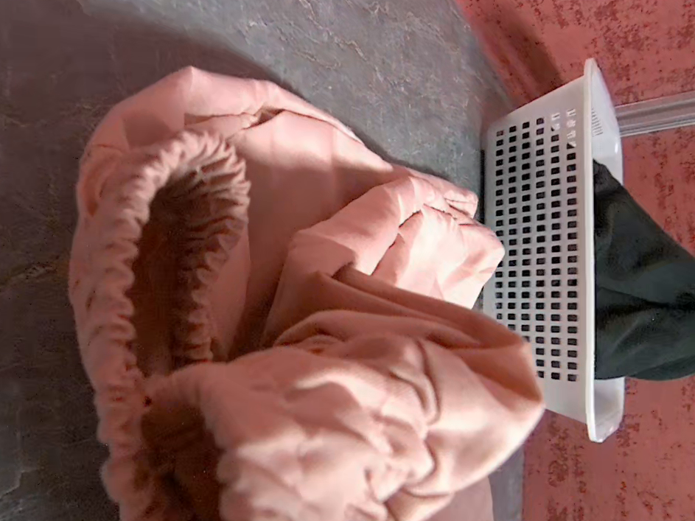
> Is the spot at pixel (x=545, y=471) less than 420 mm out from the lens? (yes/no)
no
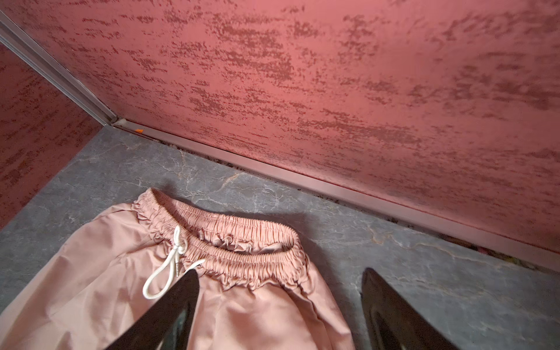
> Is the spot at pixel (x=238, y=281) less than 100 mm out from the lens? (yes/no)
no
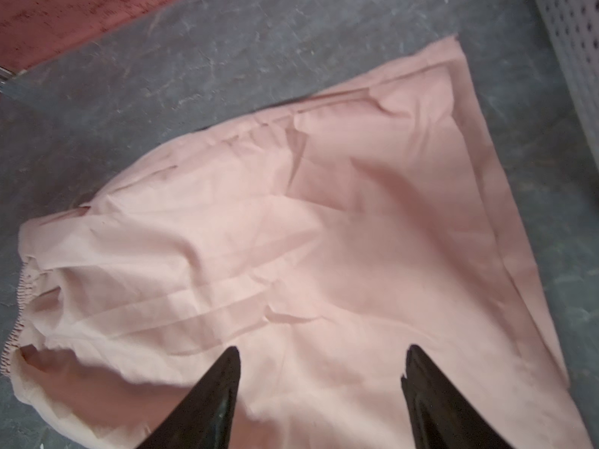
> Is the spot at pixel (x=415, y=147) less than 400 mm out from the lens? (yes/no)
yes
